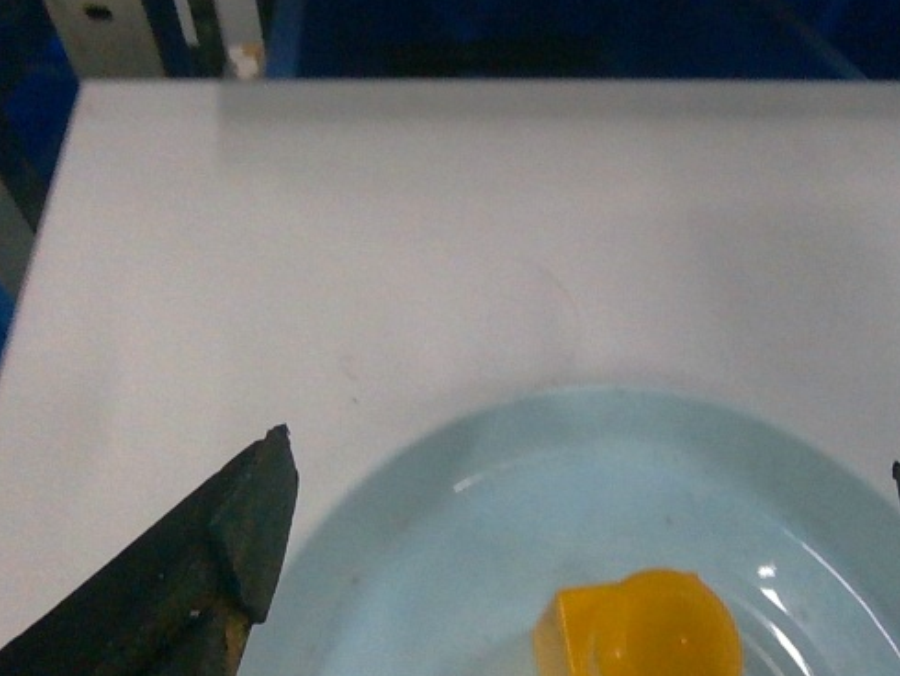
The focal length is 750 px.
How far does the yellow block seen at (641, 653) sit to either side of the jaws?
About 1.1 cm right.
